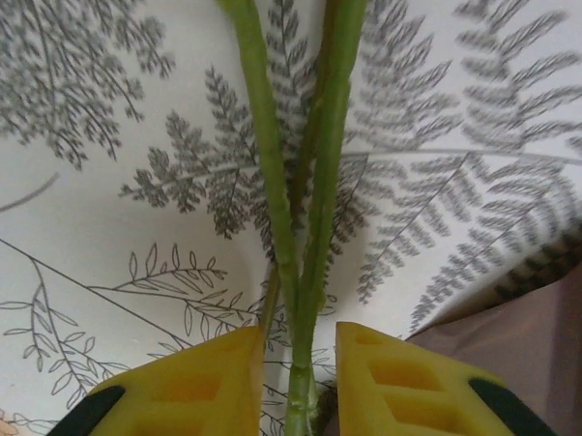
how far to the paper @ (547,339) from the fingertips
0.067 meters.

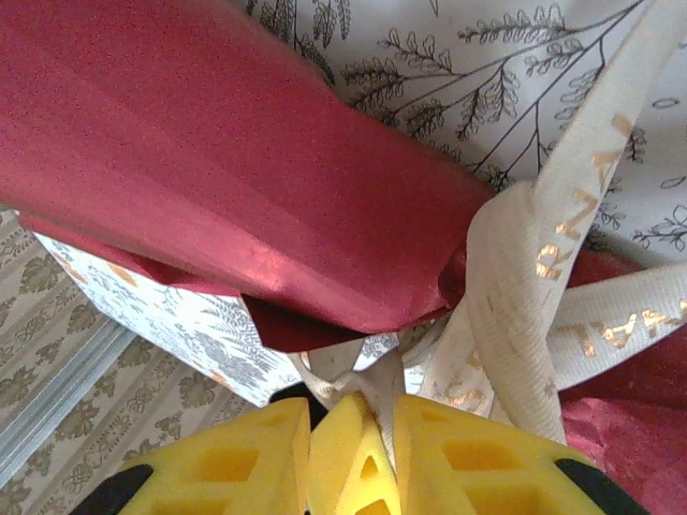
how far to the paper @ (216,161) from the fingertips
0.064 meters.

